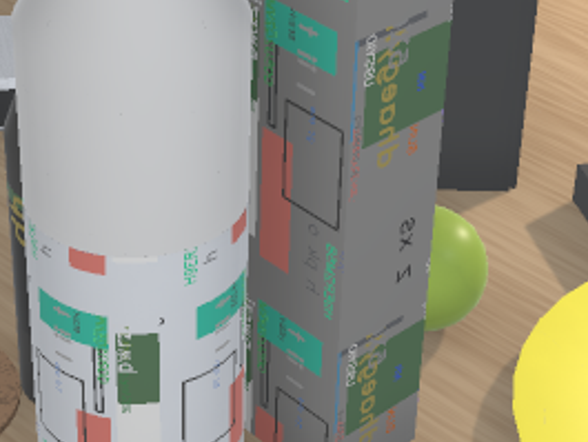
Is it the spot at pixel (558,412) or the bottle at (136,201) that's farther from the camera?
The spot at pixel (558,412) sits farther back.
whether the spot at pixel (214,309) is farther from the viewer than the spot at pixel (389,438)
no
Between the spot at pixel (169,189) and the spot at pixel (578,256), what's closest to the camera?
The spot at pixel (169,189) is closer.
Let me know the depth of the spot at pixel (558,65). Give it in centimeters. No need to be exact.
Approximately 107 cm.
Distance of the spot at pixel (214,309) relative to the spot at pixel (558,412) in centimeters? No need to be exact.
roughly 20 cm
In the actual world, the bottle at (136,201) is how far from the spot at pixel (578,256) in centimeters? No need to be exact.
They're about 36 cm apart.
